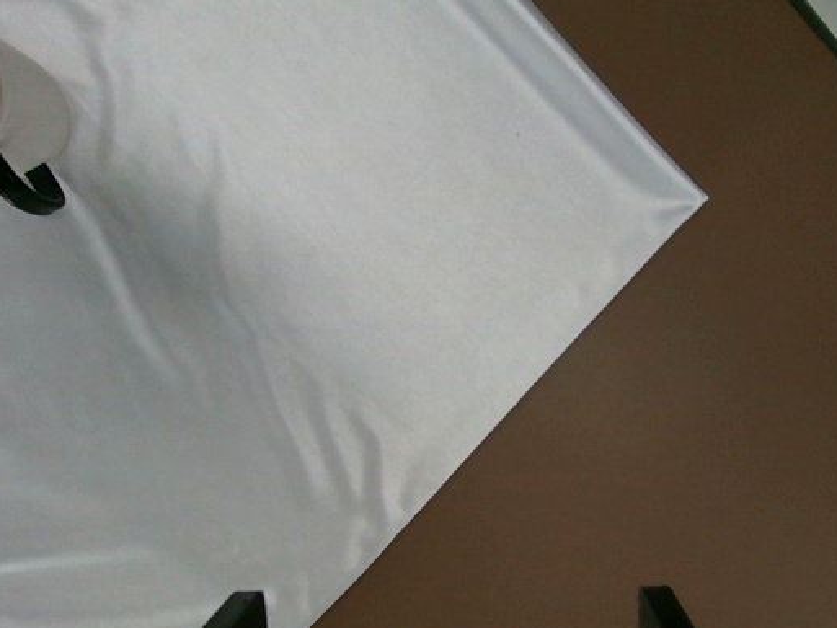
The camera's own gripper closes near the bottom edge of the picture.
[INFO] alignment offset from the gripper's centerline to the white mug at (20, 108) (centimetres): left 28.2; up 19.3
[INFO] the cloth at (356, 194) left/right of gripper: left
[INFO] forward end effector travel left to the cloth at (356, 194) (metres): 0.349
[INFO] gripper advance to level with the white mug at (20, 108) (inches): 9.8
